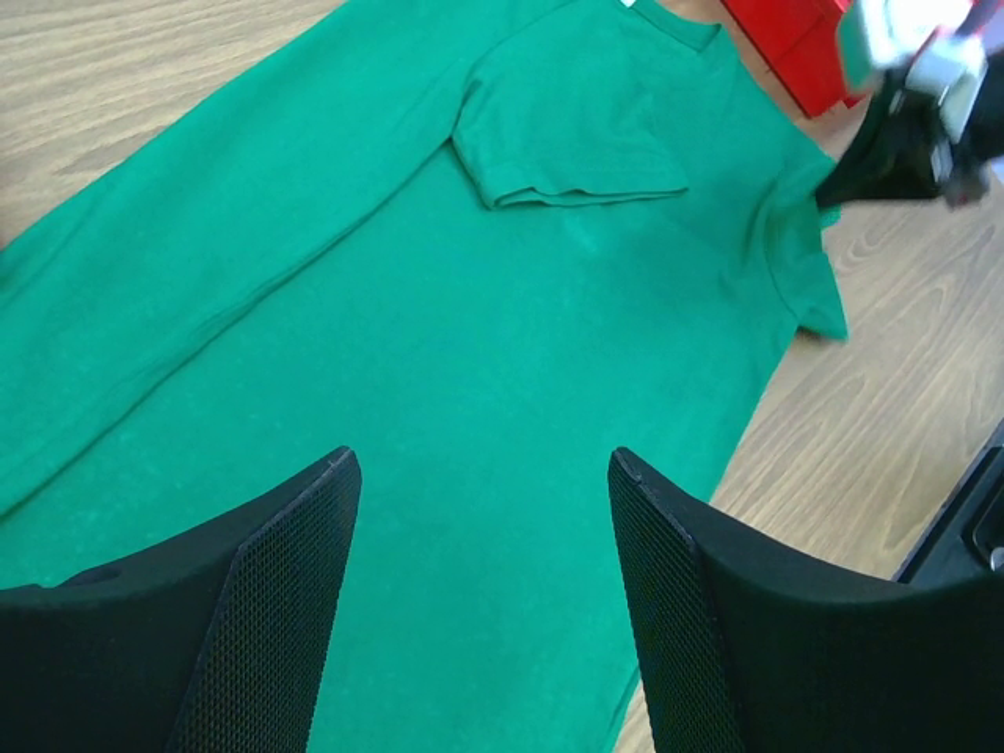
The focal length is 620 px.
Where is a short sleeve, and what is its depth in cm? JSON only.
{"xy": [552, 132], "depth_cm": 40.5}
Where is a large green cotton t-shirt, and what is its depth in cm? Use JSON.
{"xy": [487, 243], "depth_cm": 36.9}
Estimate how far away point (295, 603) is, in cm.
10.6
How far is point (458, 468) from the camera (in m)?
0.326
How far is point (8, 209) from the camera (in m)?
0.281
